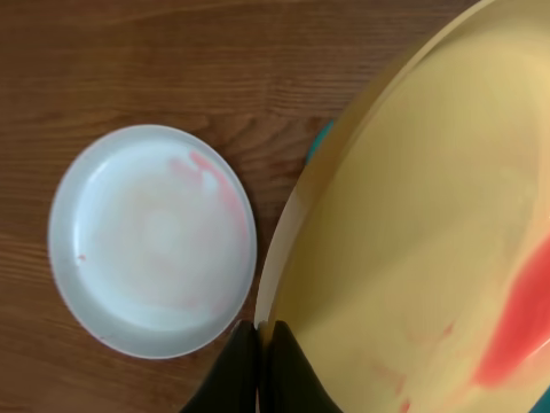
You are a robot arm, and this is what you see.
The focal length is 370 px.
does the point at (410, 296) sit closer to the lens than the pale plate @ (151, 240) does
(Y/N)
Y
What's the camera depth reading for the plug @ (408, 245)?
I can't see the plug here.
